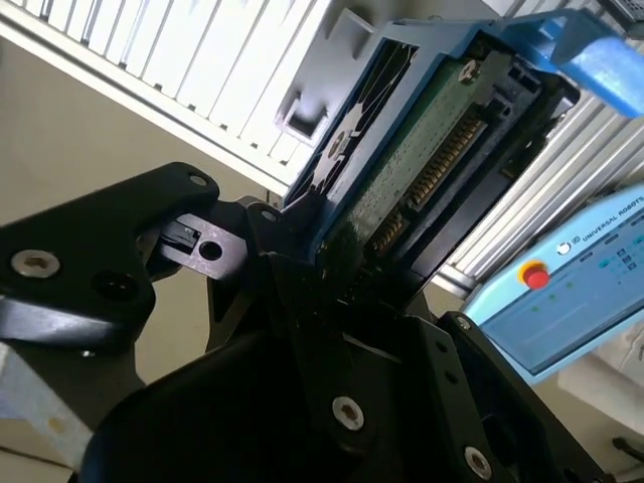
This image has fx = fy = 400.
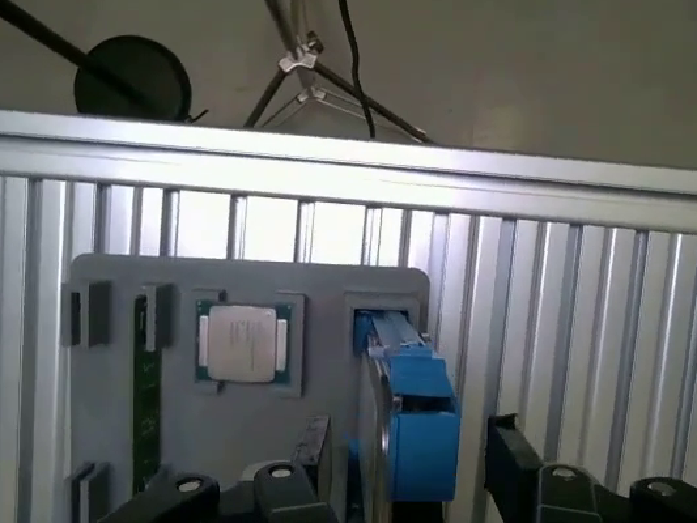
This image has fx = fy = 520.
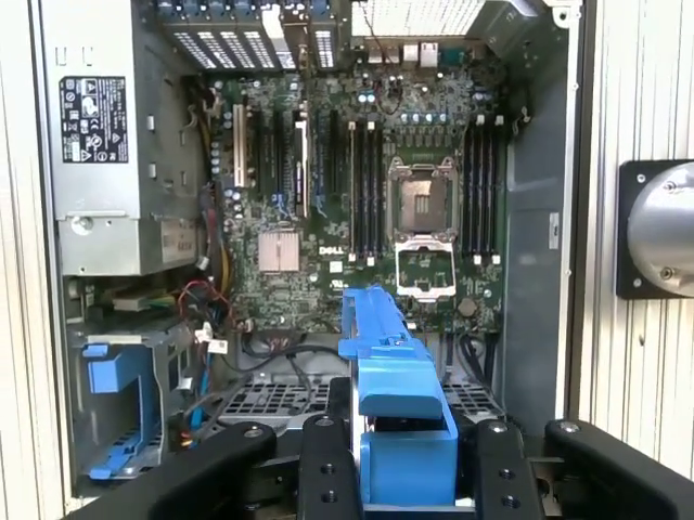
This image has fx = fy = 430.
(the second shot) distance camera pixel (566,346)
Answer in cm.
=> 30.4
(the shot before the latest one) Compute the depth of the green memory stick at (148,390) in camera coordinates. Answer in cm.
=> 28.5
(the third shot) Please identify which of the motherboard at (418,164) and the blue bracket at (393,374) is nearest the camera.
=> blue bracket
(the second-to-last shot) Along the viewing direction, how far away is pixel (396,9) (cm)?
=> 110.4
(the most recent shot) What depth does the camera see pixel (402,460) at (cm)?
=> 10.1
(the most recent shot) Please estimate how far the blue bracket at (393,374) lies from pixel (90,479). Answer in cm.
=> 36.8
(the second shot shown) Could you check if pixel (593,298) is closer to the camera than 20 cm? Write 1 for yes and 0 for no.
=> 0
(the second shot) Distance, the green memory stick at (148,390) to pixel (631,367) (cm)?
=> 28.1
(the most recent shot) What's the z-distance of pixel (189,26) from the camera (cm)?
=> 35.6
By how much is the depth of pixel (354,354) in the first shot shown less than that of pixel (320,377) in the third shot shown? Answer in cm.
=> 41.0
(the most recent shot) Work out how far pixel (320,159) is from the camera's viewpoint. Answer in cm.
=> 46.7
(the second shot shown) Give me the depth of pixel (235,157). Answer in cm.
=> 30.5
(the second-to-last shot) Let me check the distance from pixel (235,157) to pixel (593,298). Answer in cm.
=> 22.6
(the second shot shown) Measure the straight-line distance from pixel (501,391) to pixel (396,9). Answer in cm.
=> 100.7
